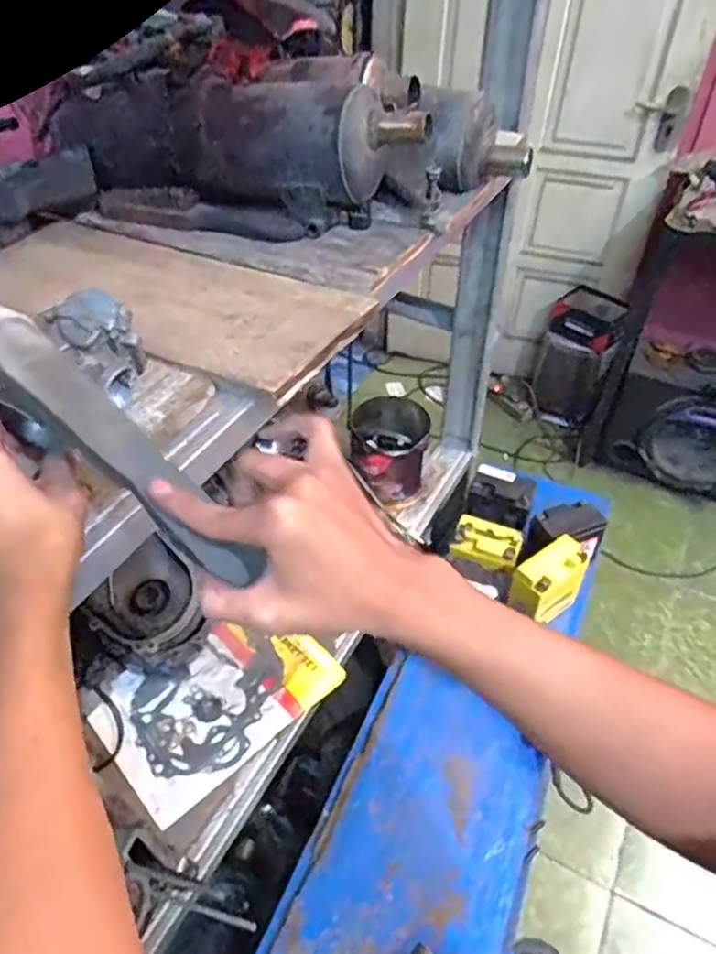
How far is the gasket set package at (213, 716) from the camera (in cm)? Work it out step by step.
Edges: (135, 795), (318, 641)
Physical size ≈ 34.9 cm
Apparent size = √((318 − 135)² + (795 − 641)²) = 239 px
Focal length ≈ 660 px
Distance = focal length × physical size / apparent size = 660 × 34.9 / 239 = 96.4 cm
